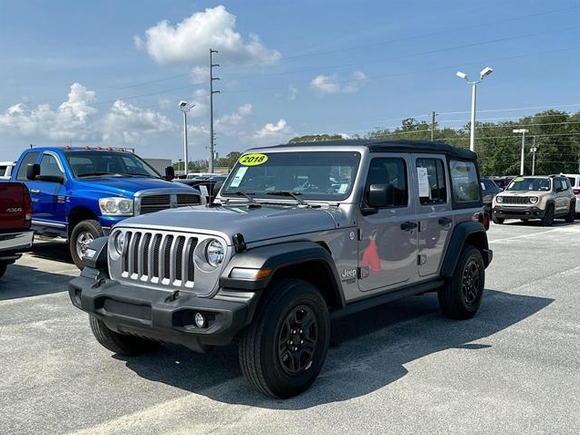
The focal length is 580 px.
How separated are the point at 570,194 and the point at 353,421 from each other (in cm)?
2085

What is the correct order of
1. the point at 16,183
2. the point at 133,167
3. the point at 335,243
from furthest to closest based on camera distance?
the point at 133,167 > the point at 16,183 > the point at 335,243

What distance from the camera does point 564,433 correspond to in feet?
11.8

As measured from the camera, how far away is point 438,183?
611 centimetres

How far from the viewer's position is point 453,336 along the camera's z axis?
5745mm

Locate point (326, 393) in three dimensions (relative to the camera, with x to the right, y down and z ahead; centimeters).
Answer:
(27, 129, 424)

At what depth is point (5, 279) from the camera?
857 cm

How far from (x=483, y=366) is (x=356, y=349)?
3.63 ft

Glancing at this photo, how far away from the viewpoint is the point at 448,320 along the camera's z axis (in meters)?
6.39

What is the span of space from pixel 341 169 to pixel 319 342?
1567mm

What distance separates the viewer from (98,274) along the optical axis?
4.60 metres

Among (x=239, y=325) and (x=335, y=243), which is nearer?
(x=239, y=325)

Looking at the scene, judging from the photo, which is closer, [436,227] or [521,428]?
[521,428]

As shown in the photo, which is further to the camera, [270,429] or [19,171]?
[19,171]

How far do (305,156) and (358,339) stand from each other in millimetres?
1839

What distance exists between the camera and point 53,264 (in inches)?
396

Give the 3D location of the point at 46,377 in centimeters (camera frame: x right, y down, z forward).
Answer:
(-192, 126, 458)

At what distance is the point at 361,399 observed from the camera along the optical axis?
4124mm

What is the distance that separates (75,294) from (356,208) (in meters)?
2.36

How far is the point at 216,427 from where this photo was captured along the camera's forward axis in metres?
3.68

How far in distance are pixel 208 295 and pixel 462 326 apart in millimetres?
3311

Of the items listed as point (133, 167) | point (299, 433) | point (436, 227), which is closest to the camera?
point (299, 433)

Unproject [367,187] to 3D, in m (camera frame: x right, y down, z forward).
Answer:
(0.66, -0.26, 5.00)
